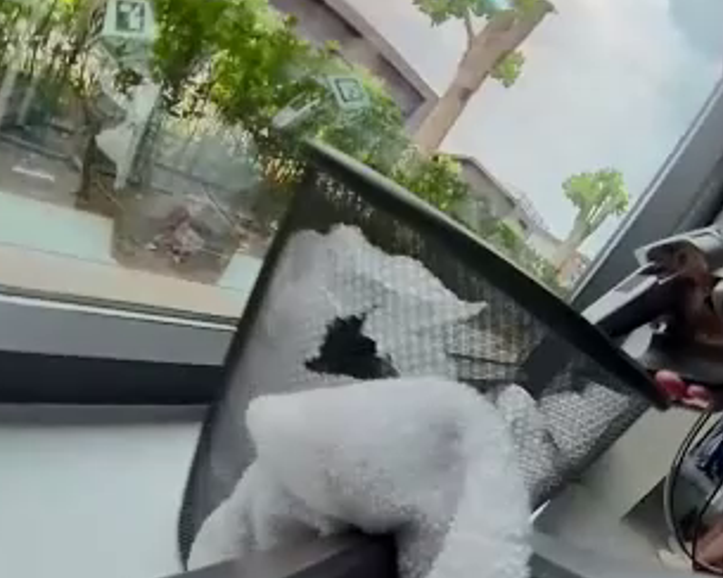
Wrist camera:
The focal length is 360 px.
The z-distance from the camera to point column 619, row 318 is 0.215 metres.
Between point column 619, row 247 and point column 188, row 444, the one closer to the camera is point column 188, row 444.
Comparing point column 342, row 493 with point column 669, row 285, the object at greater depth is point column 669, row 285.
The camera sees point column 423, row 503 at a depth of 0.085 metres.
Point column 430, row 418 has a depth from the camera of 0.091 metres.
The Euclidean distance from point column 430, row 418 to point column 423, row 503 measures 0.024 metres.
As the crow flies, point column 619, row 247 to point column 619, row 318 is 0.871 metres.
